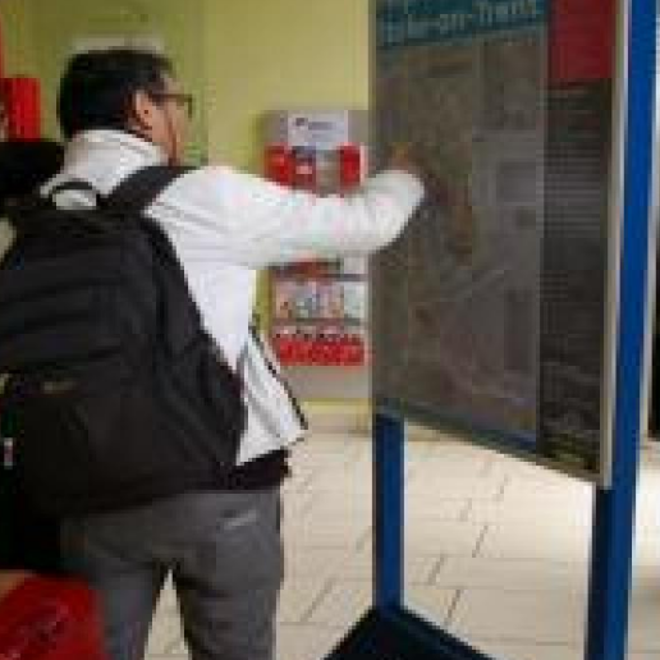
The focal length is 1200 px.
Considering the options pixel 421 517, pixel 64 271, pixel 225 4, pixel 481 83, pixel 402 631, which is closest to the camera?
pixel 64 271

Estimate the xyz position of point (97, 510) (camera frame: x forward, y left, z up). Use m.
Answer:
(1.85, 0.36, -0.28)

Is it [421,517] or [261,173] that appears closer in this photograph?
[421,517]

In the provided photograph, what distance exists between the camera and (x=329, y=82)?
558cm

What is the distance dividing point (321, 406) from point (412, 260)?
3481 mm

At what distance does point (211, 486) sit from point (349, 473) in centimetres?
319

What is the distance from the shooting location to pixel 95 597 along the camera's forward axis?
1.85 meters

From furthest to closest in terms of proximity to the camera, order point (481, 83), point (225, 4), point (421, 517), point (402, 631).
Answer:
point (225, 4) > point (421, 517) > point (402, 631) > point (481, 83)

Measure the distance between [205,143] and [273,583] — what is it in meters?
4.00

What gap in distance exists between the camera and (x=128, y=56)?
1900mm

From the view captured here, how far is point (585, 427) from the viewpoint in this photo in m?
2.00

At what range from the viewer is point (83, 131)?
1898 mm

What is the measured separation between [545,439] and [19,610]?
937 mm

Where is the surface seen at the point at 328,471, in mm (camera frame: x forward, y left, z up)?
(5088, 8, -603)

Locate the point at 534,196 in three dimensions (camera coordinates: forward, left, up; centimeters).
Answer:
(205, -35, 23)

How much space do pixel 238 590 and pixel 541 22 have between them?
1059 millimetres

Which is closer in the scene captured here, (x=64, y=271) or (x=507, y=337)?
(x=64, y=271)

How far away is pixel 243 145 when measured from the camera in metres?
5.74

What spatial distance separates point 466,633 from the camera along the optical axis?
3.30 metres

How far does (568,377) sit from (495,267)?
0.88 ft

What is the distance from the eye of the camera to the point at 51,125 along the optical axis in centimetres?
587

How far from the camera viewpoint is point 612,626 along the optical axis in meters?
2.10

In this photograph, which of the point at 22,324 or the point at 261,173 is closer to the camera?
the point at 22,324
